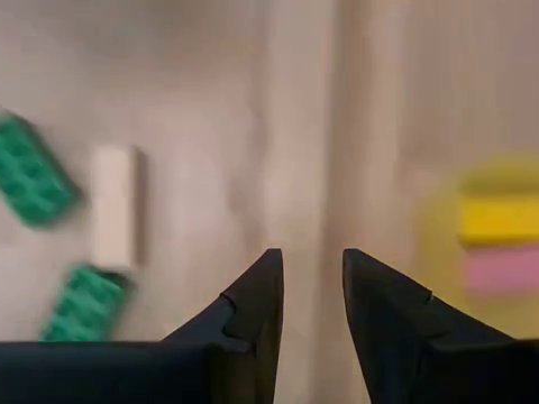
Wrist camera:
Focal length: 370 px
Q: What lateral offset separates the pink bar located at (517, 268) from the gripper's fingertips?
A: 14.0cm to the right
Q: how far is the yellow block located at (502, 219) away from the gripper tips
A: 17.5cm
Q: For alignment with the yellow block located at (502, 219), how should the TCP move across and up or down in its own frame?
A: 13.1cm to the right / 2.9cm down
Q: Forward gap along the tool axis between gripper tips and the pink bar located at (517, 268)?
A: 10.0cm
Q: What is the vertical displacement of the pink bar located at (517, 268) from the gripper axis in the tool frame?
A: 5.8cm down
